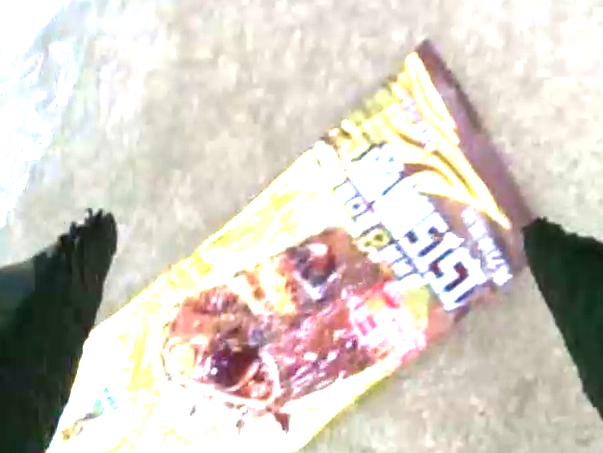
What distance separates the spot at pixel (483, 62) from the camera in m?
Somewhere near 0.223 m.
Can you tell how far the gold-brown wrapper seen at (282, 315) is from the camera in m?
The gold-brown wrapper seen at (282, 315) sits about 0.209 m away.
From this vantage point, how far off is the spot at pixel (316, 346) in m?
I'd estimate 0.207 m.
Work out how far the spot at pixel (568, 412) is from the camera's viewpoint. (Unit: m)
That's 0.200 m.
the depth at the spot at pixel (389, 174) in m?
Maybe 0.202 m.
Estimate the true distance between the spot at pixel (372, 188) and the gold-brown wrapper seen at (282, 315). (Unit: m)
The distance is about 0.053 m.
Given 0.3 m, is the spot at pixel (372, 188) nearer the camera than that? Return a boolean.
True
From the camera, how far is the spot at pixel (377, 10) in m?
Maybe 0.231 m.
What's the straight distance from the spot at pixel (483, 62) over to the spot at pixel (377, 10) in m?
They're about 0.050 m apart.
